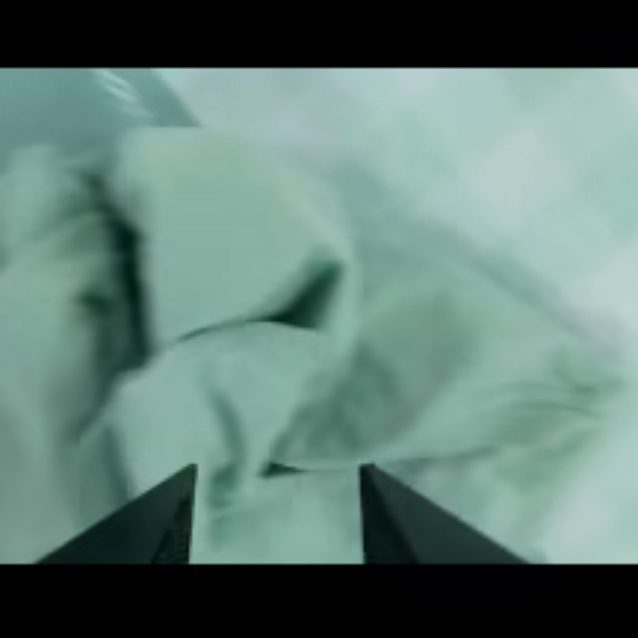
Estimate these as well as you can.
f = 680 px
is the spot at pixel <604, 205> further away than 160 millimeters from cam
Yes
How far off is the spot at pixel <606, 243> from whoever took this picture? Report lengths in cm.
34.3 centimeters
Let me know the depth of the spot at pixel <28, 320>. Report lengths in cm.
27.6 centimeters
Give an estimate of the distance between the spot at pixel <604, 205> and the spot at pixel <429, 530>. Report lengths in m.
0.245 meters
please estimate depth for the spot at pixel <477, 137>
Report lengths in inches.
13.2 inches
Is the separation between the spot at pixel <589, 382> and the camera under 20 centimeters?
No
